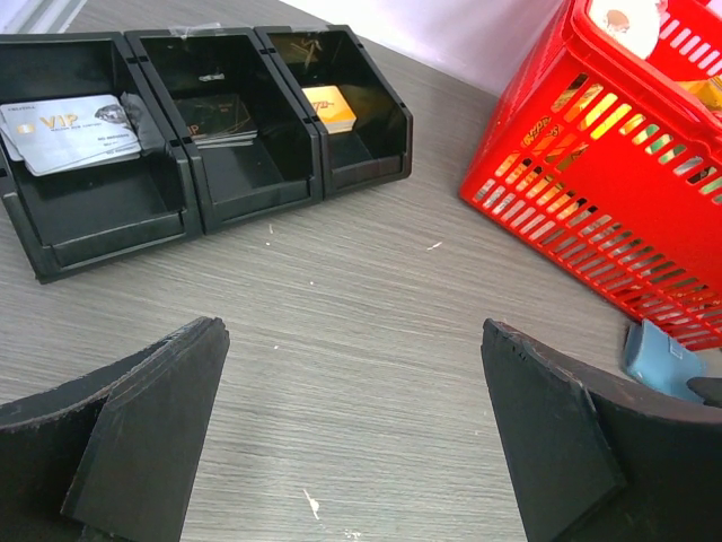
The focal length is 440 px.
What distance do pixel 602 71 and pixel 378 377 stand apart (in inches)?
12.55

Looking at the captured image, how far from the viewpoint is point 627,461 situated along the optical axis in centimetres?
6.9

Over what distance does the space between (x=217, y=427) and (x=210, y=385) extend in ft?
0.729

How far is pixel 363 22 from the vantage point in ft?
2.141

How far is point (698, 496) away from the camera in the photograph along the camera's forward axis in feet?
0.193

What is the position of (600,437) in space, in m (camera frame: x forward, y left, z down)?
(0.077, -0.042, 0.029)

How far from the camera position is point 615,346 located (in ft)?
1.777

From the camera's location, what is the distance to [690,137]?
362 mm

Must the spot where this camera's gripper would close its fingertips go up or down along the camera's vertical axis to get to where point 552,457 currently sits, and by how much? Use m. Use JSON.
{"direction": "down", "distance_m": 0.022}

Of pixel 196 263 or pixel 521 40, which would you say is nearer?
pixel 196 263

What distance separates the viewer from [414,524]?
0.355 metres

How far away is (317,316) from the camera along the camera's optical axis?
40.4cm

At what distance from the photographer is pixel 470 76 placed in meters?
0.684

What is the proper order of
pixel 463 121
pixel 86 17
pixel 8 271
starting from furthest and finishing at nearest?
pixel 463 121, pixel 86 17, pixel 8 271

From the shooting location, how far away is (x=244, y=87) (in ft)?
1.497

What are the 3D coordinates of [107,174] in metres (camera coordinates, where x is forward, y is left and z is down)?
(0.386, 0.224, -0.087)

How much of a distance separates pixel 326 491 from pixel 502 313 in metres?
0.269

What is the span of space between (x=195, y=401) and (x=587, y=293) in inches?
21.84

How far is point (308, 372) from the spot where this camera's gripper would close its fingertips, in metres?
0.242

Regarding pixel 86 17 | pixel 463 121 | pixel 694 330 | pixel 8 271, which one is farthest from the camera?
pixel 463 121

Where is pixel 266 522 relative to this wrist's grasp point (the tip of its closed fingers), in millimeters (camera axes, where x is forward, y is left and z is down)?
(167, 65, 161)

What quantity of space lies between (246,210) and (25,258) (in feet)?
0.556

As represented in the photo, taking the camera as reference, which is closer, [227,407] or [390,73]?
[227,407]

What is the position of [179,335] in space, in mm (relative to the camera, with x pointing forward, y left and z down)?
(122, 50, 17)

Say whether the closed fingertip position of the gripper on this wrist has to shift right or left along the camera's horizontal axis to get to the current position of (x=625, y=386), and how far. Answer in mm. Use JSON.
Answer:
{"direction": "right", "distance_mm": 54}

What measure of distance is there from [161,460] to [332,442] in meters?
0.276

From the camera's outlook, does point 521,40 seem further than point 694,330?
Yes
